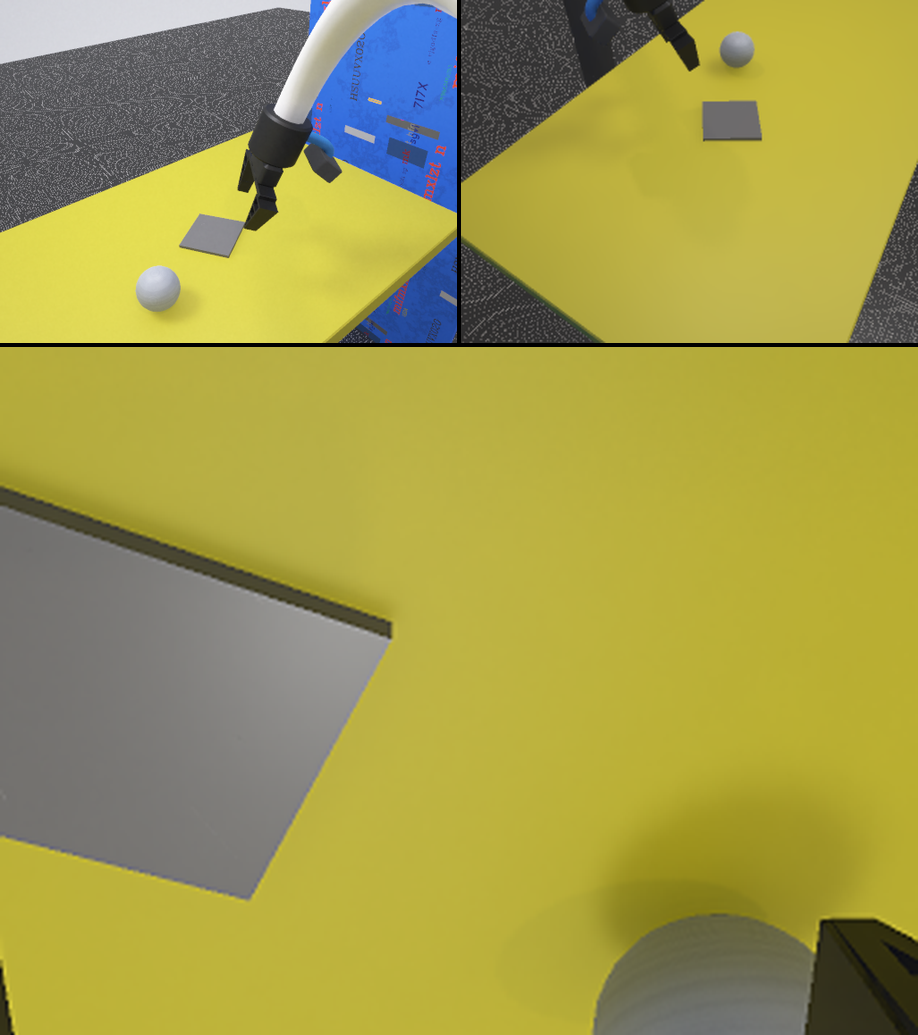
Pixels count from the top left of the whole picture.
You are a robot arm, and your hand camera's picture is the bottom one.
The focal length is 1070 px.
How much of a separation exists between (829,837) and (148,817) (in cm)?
15.0

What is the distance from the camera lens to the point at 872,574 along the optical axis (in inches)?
7.63

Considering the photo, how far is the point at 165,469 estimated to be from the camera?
0.578 feet

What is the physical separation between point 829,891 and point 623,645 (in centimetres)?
9.5

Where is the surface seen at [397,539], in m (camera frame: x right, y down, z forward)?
(-0.011, -0.026, 0.186)

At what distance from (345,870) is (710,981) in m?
0.084

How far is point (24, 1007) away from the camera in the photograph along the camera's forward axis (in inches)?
11.15

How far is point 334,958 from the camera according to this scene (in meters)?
0.270

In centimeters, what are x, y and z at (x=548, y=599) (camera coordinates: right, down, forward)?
(1.6, -1.7, 19.6)

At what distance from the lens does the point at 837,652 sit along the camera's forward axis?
0.676 ft

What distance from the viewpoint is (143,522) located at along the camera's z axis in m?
0.183

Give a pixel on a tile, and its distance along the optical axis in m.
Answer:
[99, 687], 0.201 m

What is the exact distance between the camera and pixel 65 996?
0.280m

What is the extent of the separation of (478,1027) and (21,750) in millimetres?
149

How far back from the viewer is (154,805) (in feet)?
0.731
